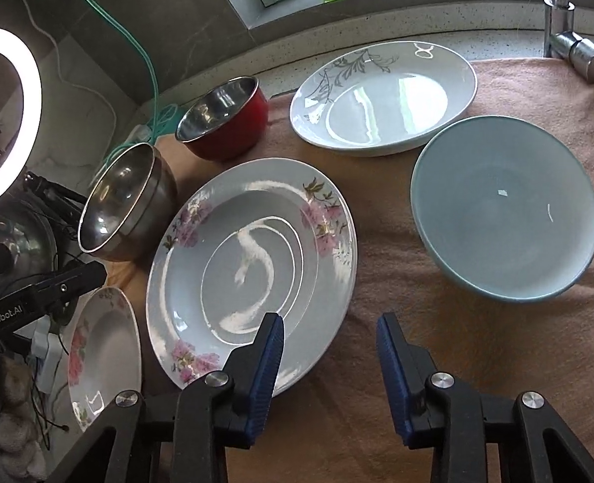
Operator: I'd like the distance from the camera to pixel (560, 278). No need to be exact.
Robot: ~109mm.
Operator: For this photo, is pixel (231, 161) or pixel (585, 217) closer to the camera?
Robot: Pixel (585, 217).
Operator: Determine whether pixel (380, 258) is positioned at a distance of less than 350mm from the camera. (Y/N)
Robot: Y.
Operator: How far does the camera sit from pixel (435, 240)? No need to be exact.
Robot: ~140mm.
